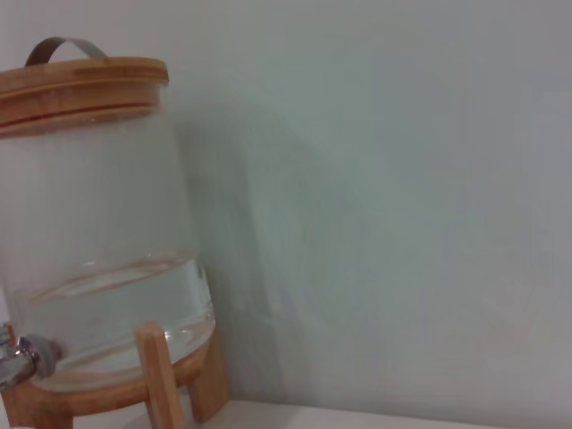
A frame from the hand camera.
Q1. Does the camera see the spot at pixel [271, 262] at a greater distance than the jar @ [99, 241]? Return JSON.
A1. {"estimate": true}

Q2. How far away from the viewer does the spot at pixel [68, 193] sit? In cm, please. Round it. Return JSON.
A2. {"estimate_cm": 37}

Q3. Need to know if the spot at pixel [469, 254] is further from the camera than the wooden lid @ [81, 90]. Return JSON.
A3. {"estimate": true}

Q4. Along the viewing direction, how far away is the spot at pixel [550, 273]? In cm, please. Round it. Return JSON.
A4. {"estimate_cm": 40}

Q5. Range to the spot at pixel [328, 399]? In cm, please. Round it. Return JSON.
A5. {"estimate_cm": 51}

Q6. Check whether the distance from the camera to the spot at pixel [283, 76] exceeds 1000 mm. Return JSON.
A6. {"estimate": false}

